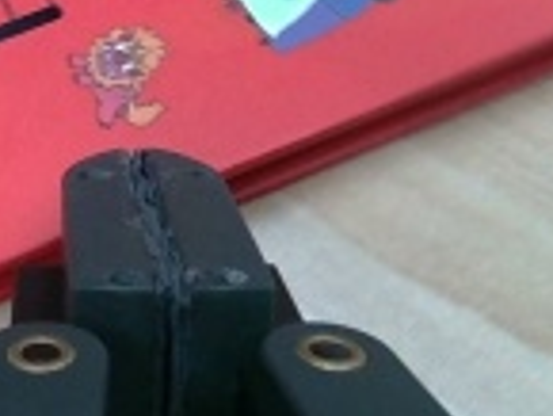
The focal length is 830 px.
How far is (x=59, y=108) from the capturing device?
0.398 feet

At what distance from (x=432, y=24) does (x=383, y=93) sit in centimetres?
1.6

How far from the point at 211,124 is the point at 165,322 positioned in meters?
0.047

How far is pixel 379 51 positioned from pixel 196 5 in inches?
1.14

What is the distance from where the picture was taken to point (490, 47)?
0.133 metres

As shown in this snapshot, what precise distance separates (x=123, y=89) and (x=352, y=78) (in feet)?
0.111

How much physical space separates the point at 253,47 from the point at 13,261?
54 mm

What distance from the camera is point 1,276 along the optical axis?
0.100 metres

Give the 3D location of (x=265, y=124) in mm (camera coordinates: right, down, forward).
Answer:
(-2, -12, 122)

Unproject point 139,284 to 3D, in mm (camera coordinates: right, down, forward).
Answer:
(-12, 7, 72)

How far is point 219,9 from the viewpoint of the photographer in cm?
13.3

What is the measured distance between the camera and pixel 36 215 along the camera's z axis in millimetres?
100

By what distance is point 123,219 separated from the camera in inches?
3.23

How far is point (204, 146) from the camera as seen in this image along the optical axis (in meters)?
0.108

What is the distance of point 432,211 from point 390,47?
0.027 m

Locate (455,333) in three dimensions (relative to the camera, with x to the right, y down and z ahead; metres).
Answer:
(0.021, 0.016, 0.113)

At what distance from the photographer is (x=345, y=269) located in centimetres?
11.6

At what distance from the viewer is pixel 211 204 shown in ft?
0.280
